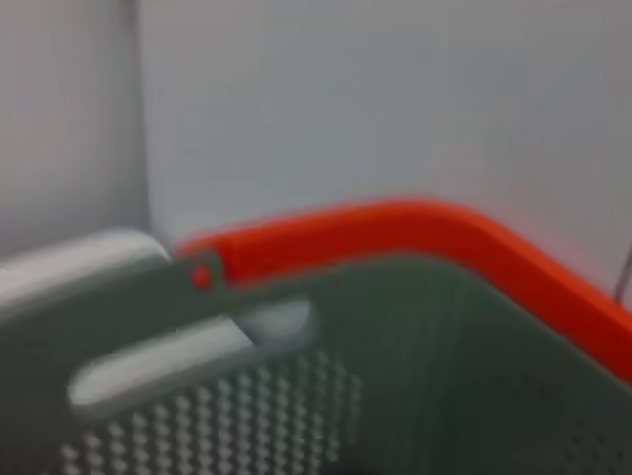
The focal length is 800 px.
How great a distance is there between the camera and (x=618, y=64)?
284 millimetres

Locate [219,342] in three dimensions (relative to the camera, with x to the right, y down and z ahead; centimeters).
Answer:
(-4.8, 5.2, 40.4)

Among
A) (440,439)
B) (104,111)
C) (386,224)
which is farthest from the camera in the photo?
(104,111)

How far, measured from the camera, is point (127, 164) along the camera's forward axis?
0.679 metres

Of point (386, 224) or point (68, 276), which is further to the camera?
point (386, 224)

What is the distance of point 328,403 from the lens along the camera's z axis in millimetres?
409

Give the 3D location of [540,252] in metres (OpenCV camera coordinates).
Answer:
(0.096, 0.007, 0.341)

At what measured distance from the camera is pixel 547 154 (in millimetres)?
327

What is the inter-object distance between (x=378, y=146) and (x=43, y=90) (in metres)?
0.315

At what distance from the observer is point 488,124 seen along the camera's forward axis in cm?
35.2

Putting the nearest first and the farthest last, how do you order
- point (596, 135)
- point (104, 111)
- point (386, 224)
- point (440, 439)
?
point (596, 135), point (386, 224), point (440, 439), point (104, 111)

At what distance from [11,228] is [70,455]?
37.4 cm

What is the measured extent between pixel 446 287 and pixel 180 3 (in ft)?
0.944

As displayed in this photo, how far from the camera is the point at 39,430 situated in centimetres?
32.3

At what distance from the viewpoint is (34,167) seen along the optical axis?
65.1 centimetres

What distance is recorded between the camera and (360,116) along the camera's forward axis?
0.424 m

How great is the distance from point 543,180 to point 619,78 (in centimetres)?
6.1

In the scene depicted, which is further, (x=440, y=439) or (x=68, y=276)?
(x=440, y=439)

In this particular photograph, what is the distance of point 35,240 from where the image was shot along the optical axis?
0.679 metres

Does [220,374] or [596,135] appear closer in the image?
[596,135]

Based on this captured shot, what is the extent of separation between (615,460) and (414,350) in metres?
0.108

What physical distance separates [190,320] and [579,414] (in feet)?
0.548

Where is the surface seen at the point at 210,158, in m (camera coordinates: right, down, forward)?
(-0.075, -0.056, 0.579)
